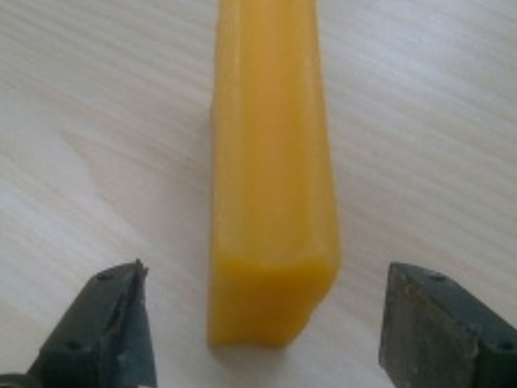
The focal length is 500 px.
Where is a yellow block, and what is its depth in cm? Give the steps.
Pixel: (273, 162)
Endpoints: (214, 166), (331, 169)
Span in the image = √((331 - 214)² + (169 - 166)²) = 117 px
Physical span ≈ 2.8 cm
Distance = focal length × physical span / span in the image = 500 × 2.8 / 117 = 12.0 cm
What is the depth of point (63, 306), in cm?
17.7
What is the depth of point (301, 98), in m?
0.13
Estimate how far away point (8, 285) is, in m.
0.18
